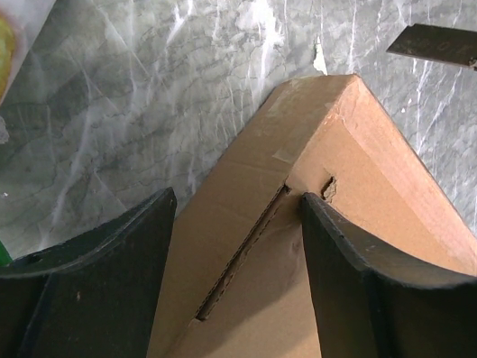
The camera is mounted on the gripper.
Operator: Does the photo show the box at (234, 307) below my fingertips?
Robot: Yes
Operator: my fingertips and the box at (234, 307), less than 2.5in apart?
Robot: Yes
